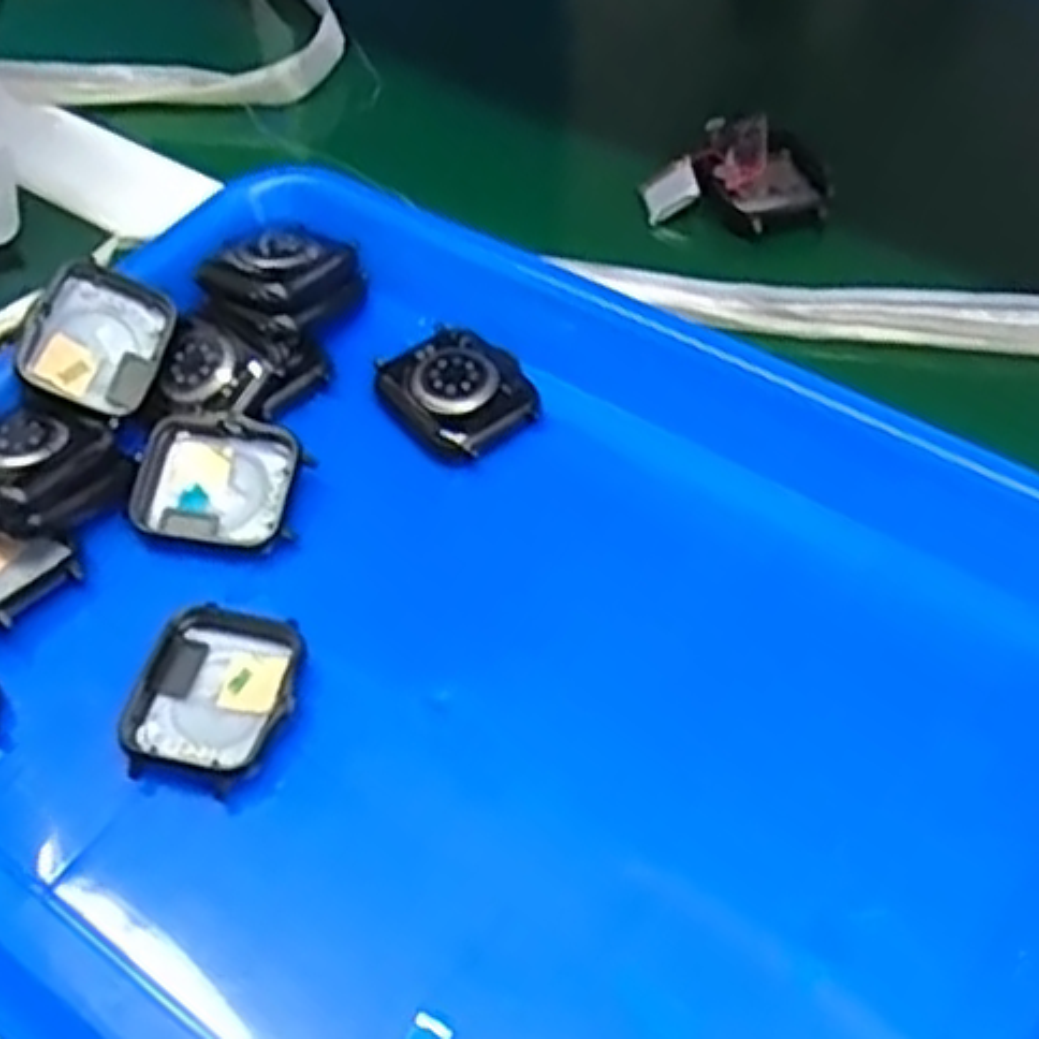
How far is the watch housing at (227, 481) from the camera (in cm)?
36.3
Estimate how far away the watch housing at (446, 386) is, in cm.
38.3
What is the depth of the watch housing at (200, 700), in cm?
32.5
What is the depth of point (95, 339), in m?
0.376
